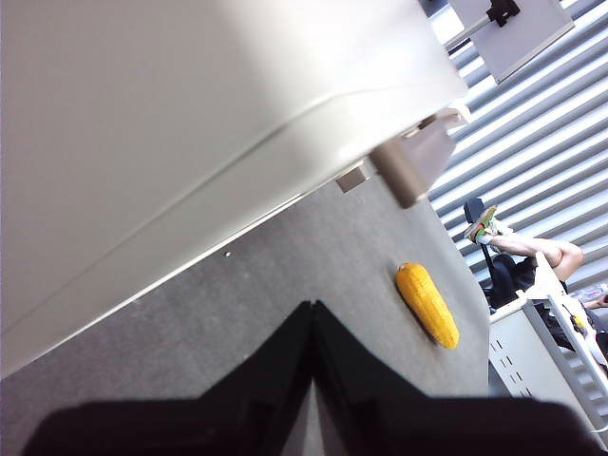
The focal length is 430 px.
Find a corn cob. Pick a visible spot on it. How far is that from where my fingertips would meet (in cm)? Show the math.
Where the fingertips would meet: pixel (314, 332), depth ≈ 12.3 cm
Corn cob: pixel (427, 304), depth ≈ 57.8 cm
Forward = object depth - fingertip depth = 57.8 - 12.3 = 45.5 cm
Right of the fingertips ≈ 15.4 cm
Down from the fingertips ≈ 7.2 cm
Straight-line distance = sqrt(forward^2 + right^2 + down^2) = sqrt(45.5^2 + 15.4^2 + 7.2^2) = 48.6 cm
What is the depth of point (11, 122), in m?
0.107
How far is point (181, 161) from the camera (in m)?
0.099
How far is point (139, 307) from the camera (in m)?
0.273
